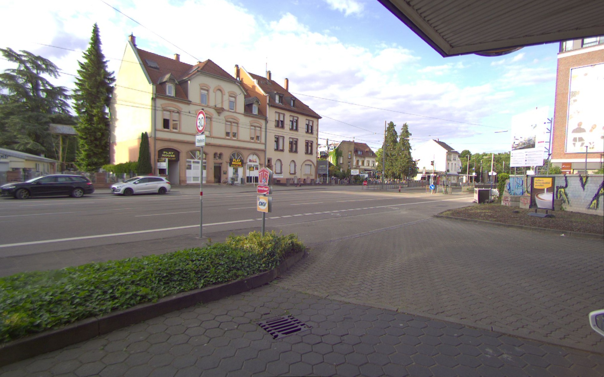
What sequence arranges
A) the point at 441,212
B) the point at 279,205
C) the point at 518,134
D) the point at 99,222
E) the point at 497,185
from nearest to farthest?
1. the point at 99,222
2. the point at 441,212
3. the point at 279,205
4. the point at 518,134
5. the point at 497,185

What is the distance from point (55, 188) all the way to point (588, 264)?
26.1 m

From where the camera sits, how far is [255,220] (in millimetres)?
11866

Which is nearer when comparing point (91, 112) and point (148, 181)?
point (148, 181)

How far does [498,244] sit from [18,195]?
981 inches

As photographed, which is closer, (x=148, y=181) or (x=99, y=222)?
(x=99, y=222)

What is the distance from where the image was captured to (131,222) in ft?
34.1

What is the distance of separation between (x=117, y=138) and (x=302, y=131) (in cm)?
2618

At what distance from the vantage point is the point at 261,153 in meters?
44.4

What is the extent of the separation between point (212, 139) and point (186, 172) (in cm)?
515

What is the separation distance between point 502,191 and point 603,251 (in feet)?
57.5

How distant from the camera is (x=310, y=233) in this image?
31.3 feet

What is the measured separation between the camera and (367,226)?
431 inches

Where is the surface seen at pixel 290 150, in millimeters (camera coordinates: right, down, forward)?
(-2190, -6118, 48893)

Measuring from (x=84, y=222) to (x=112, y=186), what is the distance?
591 inches

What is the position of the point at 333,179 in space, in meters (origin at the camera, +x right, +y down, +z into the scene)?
(4.93, -1.82, 52.85)

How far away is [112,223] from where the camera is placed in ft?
33.9

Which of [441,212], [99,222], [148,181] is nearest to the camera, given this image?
[99,222]

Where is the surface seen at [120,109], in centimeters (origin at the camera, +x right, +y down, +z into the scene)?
(-2207, -945, 3727)

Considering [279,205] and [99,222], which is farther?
[279,205]

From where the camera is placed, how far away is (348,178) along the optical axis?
206 feet

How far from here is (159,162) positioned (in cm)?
3204

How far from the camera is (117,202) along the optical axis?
16.1 meters
